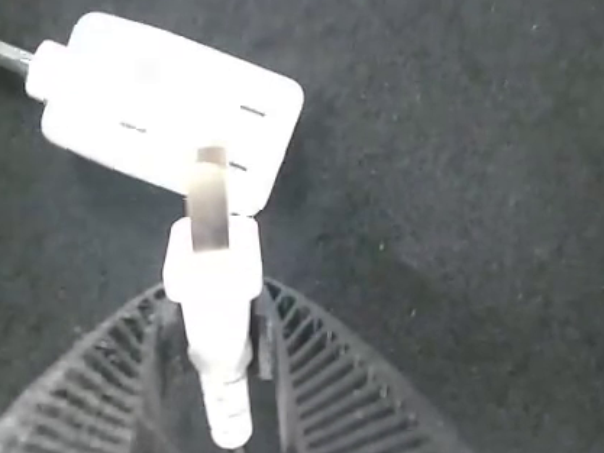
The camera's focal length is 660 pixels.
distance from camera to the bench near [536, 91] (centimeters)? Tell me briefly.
The range from the camera to the bench near [536, 91] is 16.0 centimeters.
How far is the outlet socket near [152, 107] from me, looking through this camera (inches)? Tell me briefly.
In this image, the depth of the outlet socket near [152, 107] is roughly 5.1 inches.
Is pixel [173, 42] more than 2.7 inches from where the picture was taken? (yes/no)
yes
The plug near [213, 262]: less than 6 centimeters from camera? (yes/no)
no
